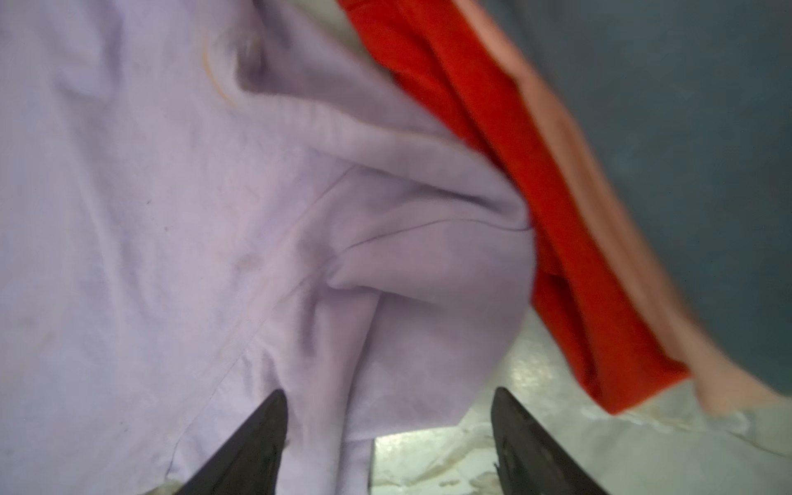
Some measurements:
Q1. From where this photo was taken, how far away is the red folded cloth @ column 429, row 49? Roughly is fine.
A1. Approximately 11 centimeters.

